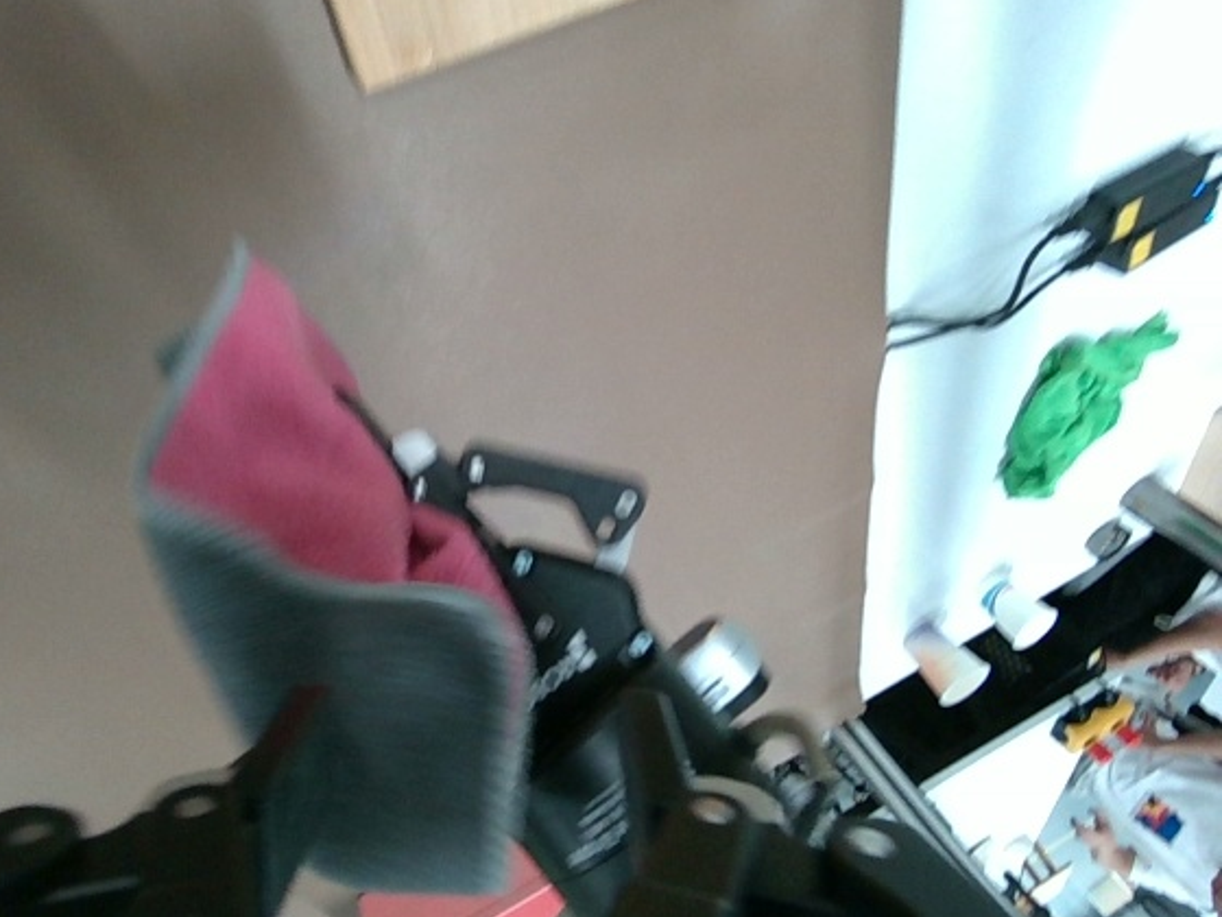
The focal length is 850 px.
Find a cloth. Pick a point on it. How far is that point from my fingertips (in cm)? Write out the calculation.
Where the fingertips would meet: pixel (477, 761), depth ≈ 16.4 cm
Cloth: pixel (1070, 409), depth ≈ 91.6 cm
Forward = object depth − fingertip depth = 91.6 − 16.4 = 75.2 cm
Right of the fingertips ≈ 60.0 cm
Down from the fingertips ≈ -9.7 cm
Total distance = √(forward² + right² + down²) = √(75.2² + 60.0² + (-9.7)²) = 96.7 cm
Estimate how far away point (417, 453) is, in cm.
23.6
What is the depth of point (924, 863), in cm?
10.3
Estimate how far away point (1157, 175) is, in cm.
73.7
